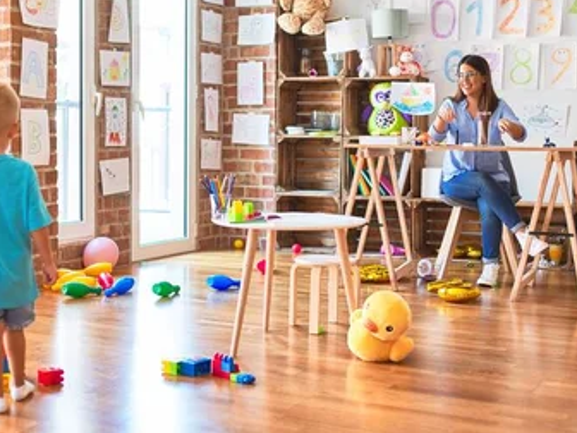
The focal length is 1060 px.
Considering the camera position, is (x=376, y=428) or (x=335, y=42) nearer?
(x=376, y=428)

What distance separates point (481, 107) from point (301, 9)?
204cm

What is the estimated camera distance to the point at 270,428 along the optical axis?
289cm

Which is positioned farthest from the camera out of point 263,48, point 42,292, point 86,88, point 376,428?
point 263,48

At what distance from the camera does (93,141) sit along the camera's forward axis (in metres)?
6.20

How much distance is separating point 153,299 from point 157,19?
2528 mm

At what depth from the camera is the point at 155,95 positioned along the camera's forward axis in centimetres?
694

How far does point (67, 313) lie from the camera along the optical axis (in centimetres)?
460

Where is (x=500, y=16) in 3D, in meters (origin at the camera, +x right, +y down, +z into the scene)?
(1.35, -1.28, 6.92)

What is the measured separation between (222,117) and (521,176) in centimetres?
210

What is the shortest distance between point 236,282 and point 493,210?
1.39 metres

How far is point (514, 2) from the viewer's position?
6883 millimetres

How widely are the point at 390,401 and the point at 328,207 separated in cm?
425

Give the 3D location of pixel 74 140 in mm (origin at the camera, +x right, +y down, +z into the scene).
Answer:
(-1246, -446, 6141)

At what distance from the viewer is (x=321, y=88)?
7507mm

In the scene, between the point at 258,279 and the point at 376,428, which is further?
the point at 258,279

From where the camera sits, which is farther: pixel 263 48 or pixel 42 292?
pixel 263 48

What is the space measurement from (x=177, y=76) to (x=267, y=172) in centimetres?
91

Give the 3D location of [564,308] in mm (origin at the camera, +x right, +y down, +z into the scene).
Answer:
(1277, 427, 5024)

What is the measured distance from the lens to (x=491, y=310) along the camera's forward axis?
193 inches

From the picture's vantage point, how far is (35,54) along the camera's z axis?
542 centimetres

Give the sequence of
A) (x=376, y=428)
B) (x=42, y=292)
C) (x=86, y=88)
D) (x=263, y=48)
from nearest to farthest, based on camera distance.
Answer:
(x=376, y=428)
(x=42, y=292)
(x=86, y=88)
(x=263, y=48)

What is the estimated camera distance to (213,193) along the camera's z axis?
416 cm
